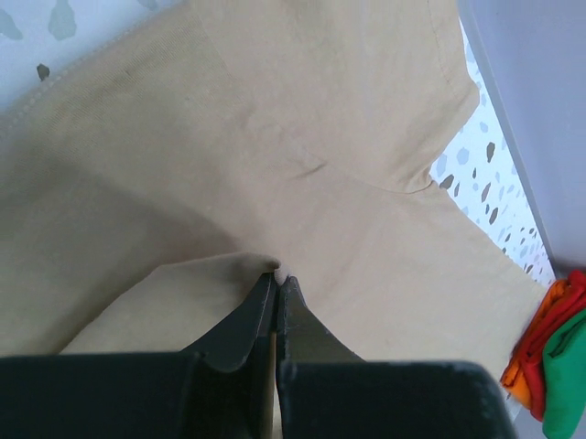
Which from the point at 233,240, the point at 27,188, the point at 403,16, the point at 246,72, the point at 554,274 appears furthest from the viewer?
the point at 554,274

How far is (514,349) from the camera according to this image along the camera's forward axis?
548mm

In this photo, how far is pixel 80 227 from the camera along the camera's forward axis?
0.141 m

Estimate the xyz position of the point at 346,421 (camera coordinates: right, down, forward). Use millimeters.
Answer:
(4, 17, 30)

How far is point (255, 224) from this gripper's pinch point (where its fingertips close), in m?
0.053

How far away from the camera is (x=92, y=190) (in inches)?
5.51

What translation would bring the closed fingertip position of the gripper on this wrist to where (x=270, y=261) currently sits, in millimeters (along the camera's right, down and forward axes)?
(-4, -7, 8)

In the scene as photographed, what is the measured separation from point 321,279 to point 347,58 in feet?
0.445

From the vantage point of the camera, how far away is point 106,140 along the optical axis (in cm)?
13.9

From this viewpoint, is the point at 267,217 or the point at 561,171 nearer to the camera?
the point at 267,217

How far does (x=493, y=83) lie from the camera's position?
30.4 cm

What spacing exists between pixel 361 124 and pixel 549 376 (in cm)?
52.4

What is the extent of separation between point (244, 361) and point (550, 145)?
1.394 feet

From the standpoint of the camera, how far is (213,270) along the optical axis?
6.72 inches

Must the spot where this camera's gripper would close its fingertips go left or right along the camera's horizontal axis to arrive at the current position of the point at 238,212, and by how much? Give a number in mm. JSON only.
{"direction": "left", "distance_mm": 23}

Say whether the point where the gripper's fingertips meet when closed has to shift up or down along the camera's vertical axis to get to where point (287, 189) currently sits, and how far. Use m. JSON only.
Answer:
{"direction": "up", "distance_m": 0.043}

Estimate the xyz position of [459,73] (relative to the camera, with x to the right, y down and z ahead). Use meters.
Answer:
(0.119, -0.111, 0.263)

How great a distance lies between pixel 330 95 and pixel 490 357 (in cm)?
46.4

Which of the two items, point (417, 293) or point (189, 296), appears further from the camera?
point (417, 293)

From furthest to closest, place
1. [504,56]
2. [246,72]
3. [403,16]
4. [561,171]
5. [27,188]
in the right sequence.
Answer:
[561,171] > [504,56] > [403,16] > [246,72] > [27,188]

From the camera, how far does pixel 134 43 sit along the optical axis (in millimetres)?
134

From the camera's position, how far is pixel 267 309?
10.3 centimetres

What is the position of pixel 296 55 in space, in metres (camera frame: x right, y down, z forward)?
(-0.001, -0.085, 0.179)

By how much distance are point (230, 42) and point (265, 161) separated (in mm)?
57

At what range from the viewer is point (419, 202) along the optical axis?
0.918 feet

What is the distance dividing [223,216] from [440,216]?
201 mm
